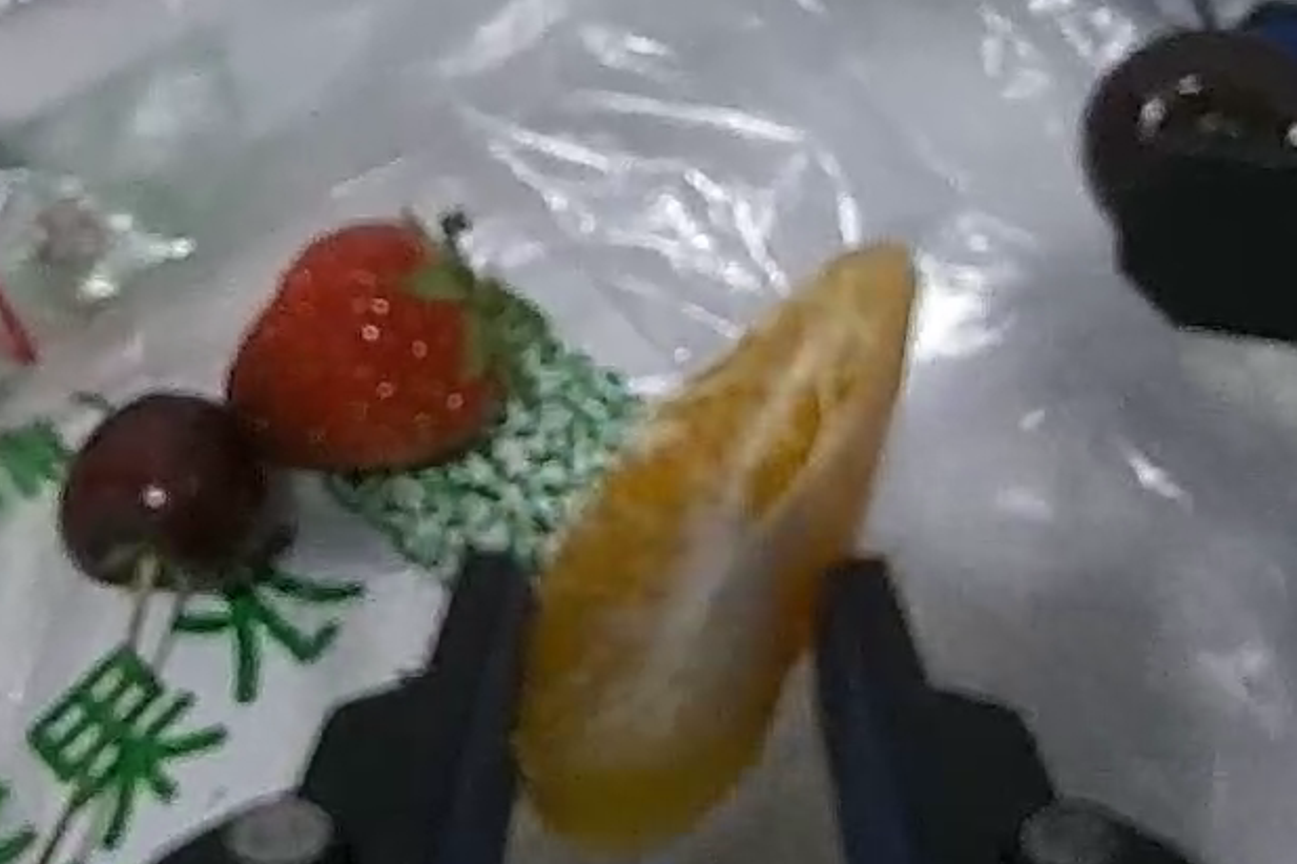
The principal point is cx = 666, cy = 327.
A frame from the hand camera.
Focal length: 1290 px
Question: What would the coordinates of the orange segment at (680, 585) be in the camera's reference frame (x right, y down, z forward), in meters?
Answer: 0.001, 0.027, 0.111

Question: Give me the signed offset of the dark cherry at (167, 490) from the camera along each of the axes x right, y down, z forward, in meters.
Answer: -0.062, 0.026, 0.150

